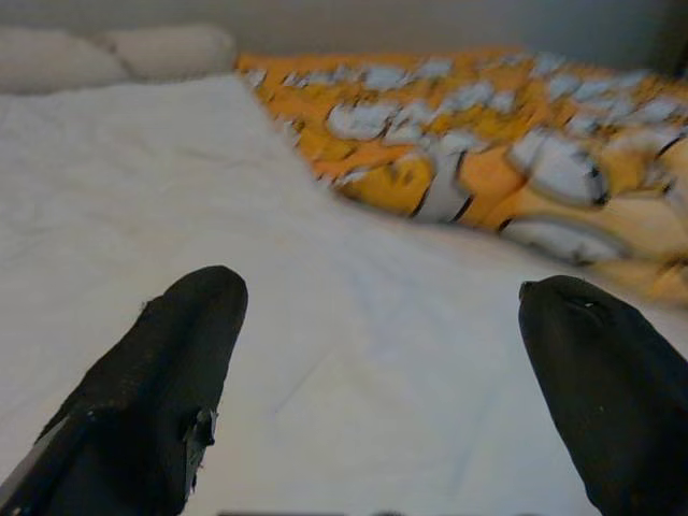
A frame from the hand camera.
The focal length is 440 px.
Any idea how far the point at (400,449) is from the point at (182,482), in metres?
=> 0.233 m
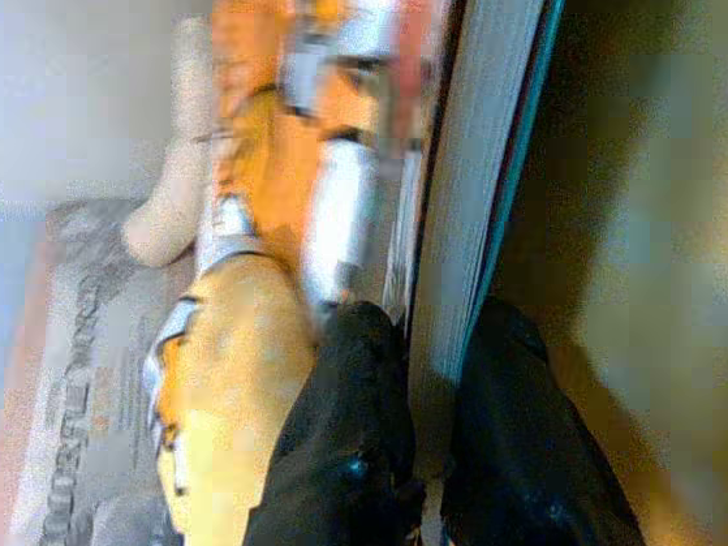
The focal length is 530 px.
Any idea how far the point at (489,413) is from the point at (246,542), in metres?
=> 0.033 m
